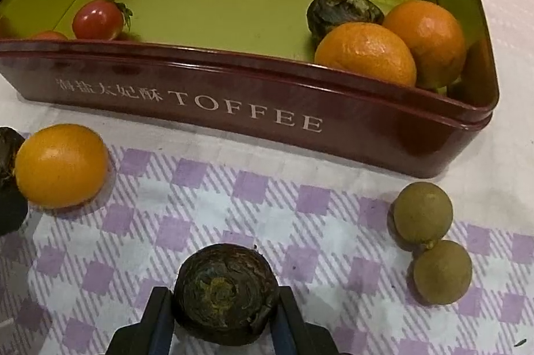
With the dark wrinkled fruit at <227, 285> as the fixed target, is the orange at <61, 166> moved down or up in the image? Down.
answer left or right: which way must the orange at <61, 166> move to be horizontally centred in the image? Right.
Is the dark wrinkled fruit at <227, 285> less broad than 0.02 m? No.
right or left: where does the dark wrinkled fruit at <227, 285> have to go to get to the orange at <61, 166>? Left.
